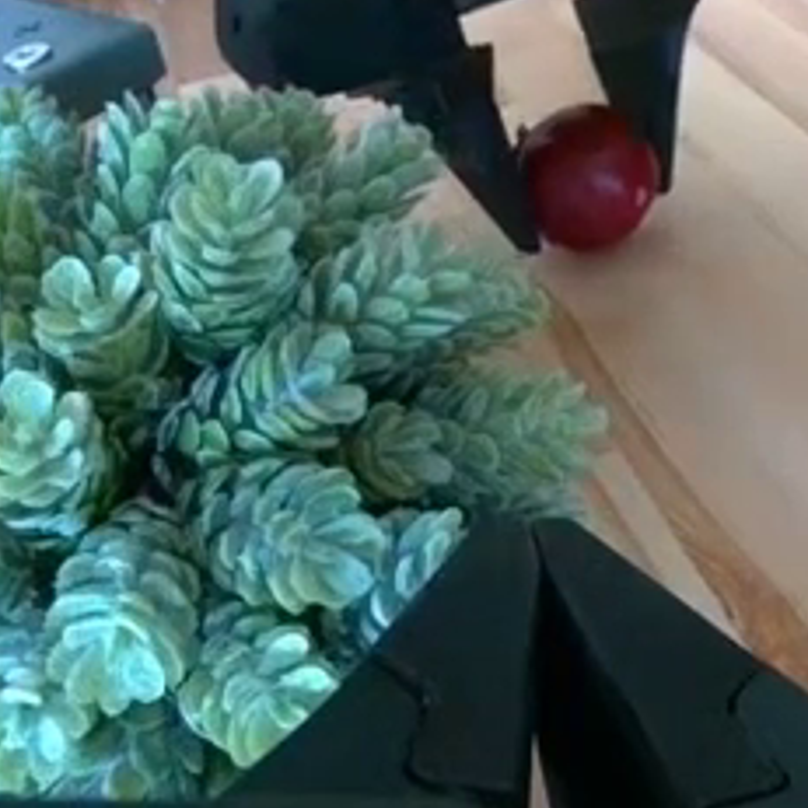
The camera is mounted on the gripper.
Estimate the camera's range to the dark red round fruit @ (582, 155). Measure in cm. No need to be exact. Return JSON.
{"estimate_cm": 38}

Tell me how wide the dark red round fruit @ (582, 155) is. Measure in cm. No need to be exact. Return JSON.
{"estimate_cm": 4}

